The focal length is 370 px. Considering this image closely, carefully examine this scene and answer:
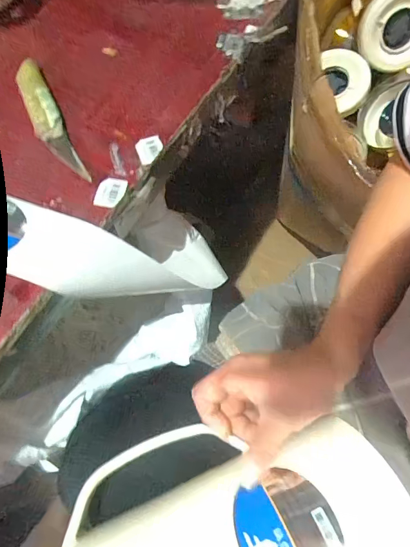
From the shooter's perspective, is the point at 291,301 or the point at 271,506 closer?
the point at 271,506

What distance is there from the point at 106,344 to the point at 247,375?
0.360 m

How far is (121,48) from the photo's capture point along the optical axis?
1.508 ft

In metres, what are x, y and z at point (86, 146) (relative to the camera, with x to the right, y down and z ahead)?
(-0.129, -0.138, 0.399)

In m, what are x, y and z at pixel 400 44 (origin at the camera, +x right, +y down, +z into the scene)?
(0.354, -0.415, 0.665)

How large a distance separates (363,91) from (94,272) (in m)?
0.609

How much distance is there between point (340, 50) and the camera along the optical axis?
685 mm

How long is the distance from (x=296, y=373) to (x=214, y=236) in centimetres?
87.1

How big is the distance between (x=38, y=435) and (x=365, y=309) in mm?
376

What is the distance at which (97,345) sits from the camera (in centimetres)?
58.3

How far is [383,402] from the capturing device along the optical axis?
292mm

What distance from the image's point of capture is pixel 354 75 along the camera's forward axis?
2.218 feet

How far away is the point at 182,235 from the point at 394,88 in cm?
49.8

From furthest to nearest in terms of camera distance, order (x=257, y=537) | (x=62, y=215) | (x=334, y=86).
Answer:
(x=334, y=86)
(x=62, y=215)
(x=257, y=537)

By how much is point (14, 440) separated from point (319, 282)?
38.3cm

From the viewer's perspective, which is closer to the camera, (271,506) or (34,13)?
(271,506)

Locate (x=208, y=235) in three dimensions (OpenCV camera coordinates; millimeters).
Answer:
(11, -116, 1130)

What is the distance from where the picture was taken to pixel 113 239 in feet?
1.191

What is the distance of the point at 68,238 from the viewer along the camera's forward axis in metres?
0.361

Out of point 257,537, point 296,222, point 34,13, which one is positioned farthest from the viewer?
point 296,222

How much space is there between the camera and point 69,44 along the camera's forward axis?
457mm

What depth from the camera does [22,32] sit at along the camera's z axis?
45.1 centimetres
